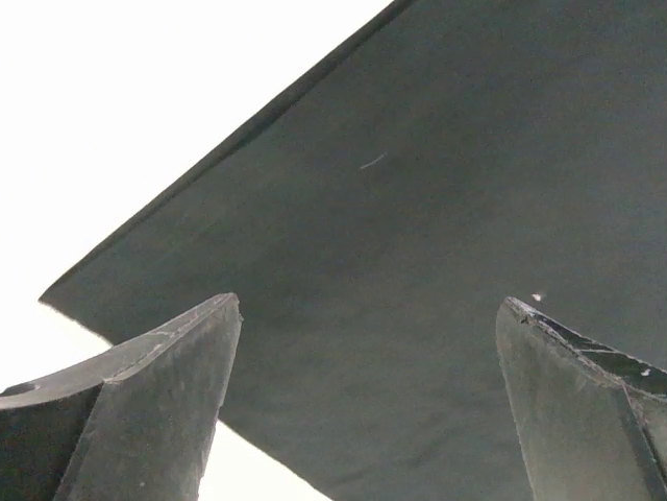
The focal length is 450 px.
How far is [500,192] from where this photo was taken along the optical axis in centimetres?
22.7

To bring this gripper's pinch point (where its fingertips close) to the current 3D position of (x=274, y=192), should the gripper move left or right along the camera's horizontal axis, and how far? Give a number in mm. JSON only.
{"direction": "left", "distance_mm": 37}

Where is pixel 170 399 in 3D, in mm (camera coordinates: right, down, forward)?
(-36, 33, 101)

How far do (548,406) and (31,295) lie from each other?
9.05 inches

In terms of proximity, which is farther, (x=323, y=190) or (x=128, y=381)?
(x=323, y=190)

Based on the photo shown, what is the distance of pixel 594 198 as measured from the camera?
0.234 m

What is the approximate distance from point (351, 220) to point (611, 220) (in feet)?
0.483

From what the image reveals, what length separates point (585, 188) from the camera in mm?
231

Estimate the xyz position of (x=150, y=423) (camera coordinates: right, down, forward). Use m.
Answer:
(-0.036, 0.035, 0.092)

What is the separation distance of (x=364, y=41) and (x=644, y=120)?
0.151m

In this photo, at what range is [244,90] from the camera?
0.196m

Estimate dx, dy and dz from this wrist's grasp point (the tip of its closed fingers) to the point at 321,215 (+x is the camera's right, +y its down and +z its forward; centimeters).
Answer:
(-1.5, -3.6, 7.3)

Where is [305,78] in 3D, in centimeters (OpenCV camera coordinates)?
(-1.2, -7.4, 19.6)

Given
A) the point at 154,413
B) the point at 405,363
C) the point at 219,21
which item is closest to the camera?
the point at 154,413

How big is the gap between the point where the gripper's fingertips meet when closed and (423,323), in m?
0.115

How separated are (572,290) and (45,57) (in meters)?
0.284

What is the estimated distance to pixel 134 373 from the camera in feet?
0.286

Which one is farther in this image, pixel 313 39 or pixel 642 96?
pixel 642 96

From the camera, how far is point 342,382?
264 millimetres

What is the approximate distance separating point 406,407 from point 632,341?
0.153 meters

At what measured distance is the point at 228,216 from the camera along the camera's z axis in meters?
0.217

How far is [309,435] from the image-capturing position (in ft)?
0.912

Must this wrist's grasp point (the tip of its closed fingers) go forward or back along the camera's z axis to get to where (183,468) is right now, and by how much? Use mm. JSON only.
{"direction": "back", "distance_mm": 40}

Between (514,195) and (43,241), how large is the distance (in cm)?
22.9

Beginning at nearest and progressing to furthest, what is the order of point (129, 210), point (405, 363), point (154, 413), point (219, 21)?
point (154, 413)
point (219, 21)
point (129, 210)
point (405, 363)

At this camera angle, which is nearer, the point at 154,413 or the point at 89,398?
the point at 89,398

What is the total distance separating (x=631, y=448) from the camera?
0.068m
